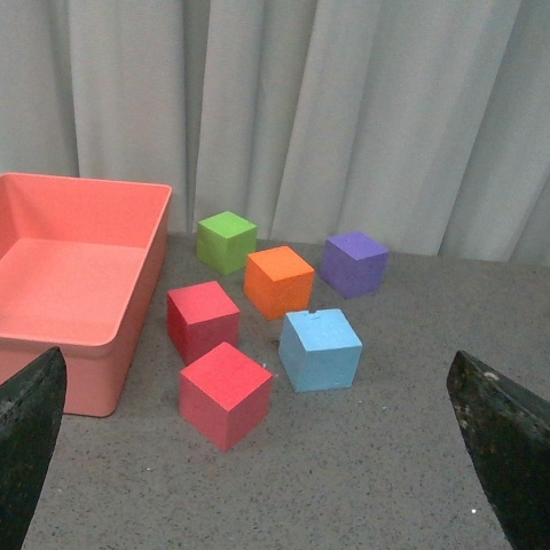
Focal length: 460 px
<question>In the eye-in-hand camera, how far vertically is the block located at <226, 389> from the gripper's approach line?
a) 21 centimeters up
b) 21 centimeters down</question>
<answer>b</answer>
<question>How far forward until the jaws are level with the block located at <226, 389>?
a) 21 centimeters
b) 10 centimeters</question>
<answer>a</answer>
